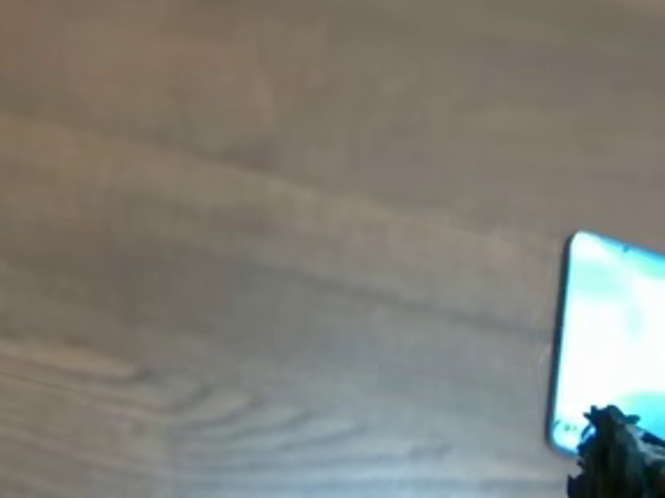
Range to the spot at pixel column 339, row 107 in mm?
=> 588 mm
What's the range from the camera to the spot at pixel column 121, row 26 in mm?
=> 594 mm
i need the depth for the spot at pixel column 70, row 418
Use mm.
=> 426 mm
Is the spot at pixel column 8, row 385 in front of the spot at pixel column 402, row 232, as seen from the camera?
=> yes
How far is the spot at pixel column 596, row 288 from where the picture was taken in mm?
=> 535 mm
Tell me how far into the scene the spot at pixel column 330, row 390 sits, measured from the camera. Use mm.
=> 467 mm
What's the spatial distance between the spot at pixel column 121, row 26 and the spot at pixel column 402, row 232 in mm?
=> 285 mm
